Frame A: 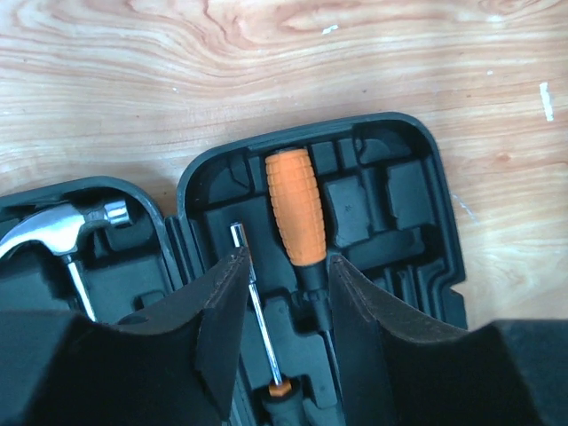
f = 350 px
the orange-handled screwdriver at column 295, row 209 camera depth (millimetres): 183
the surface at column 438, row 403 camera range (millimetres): 46
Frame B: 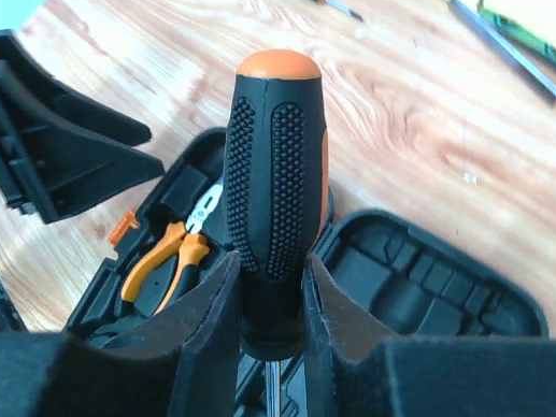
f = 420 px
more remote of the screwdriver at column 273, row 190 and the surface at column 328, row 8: surface at column 328, row 8
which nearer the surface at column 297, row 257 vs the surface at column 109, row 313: surface at column 297, row 257
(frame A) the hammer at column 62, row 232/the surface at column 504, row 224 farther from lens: surface at column 504, row 224
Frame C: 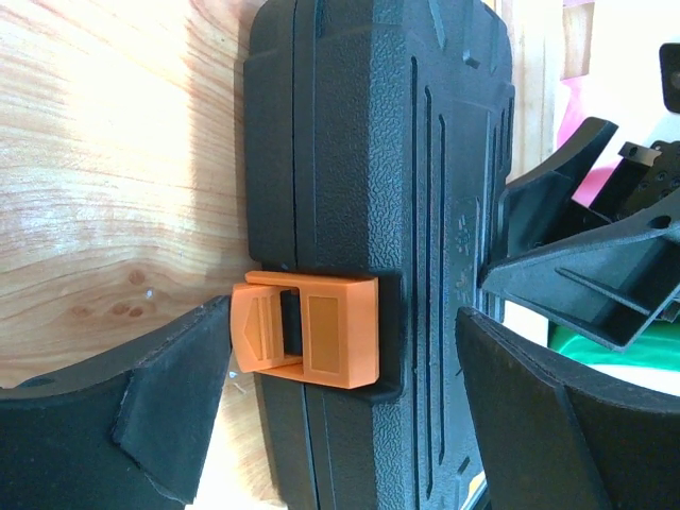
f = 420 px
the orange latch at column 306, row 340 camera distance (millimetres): 137
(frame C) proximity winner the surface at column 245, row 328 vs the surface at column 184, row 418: surface at column 184, row 418
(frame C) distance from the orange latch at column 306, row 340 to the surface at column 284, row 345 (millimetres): 12
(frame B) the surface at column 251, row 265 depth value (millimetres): 126
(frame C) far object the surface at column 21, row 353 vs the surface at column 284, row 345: surface at column 284, row 345
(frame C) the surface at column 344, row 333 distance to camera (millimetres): 130
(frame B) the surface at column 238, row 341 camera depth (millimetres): 126
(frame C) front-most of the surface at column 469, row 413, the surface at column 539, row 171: surface at column 469, row 413
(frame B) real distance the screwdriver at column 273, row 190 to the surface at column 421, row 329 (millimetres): 185
